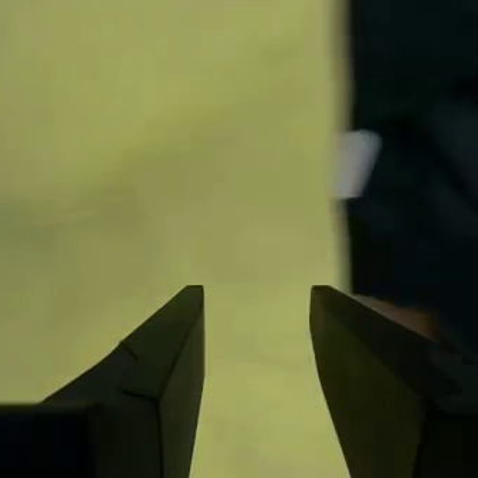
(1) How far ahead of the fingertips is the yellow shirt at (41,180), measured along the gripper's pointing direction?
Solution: 9.9 centimetres
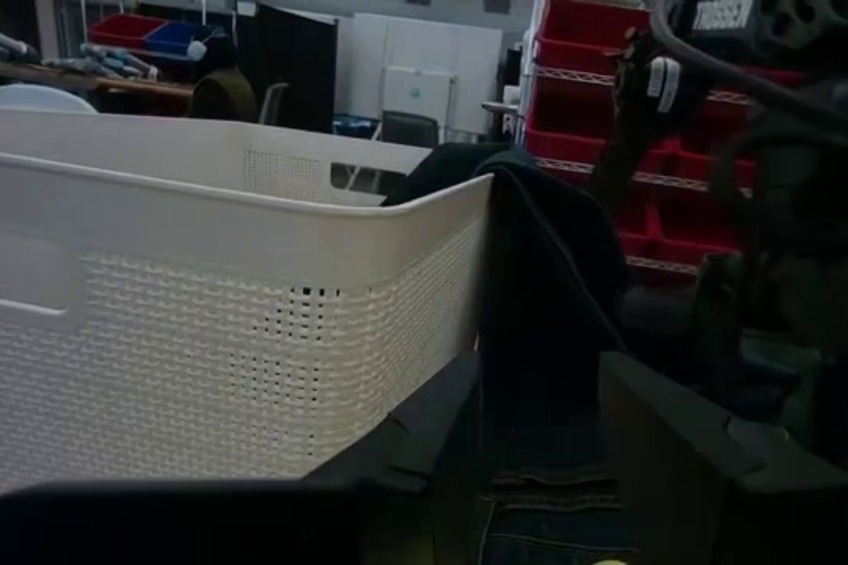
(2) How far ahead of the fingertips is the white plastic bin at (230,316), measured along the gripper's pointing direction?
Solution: 7.8 centimetres
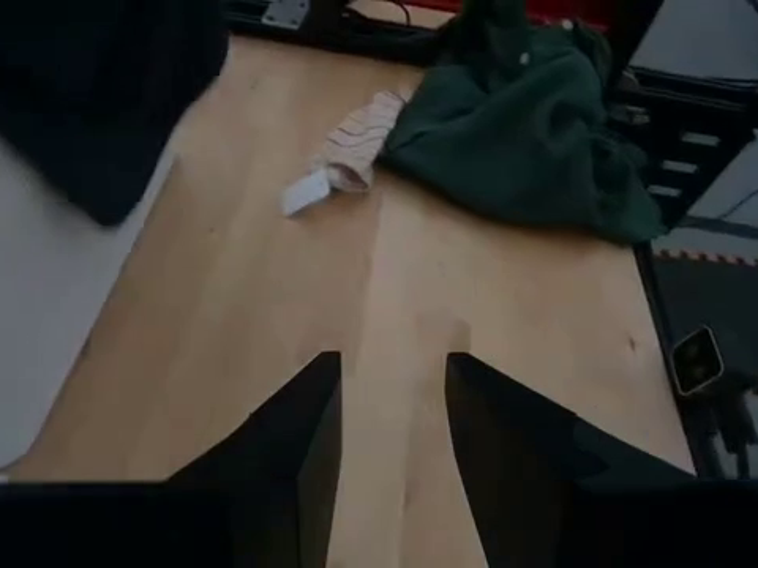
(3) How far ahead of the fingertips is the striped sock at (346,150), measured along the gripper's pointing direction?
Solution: 42.5 centimetres
